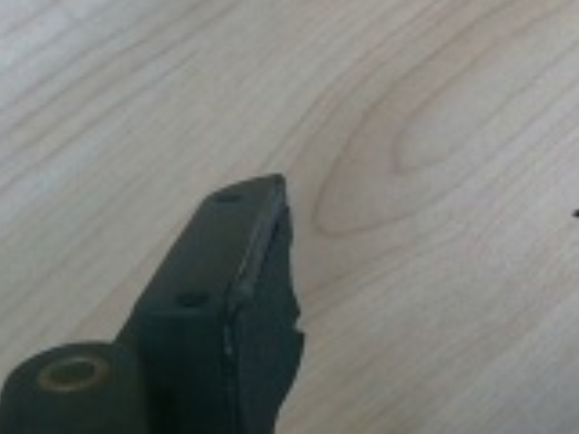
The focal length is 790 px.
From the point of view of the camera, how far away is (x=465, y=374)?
6.58 inches

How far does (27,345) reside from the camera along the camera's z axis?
164 millimetres

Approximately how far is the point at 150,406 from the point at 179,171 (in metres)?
0.090

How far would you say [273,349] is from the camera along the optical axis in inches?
3.67

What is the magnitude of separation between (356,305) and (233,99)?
5.0cm

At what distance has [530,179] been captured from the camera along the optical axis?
16.8cm

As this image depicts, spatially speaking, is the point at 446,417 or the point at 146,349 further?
the point at 446,417

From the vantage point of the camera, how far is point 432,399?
167mm

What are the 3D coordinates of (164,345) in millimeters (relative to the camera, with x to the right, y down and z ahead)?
(-12, 13, 81)

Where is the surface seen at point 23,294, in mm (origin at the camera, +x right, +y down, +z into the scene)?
(-52, 16, 164)

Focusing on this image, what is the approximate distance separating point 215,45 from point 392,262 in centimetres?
5.8

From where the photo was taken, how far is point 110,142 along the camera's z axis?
0.542 feet

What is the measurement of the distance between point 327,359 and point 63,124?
7.2cm

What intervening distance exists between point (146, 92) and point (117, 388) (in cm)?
10.0

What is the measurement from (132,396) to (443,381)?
0.106 meters

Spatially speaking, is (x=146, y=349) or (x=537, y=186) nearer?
(x=146, y=349)

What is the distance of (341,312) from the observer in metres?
0.166

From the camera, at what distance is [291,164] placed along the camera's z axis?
166 millimetres

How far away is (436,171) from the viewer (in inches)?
6.58

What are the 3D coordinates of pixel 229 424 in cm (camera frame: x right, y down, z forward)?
(-0.6, 2.2, 8.2)
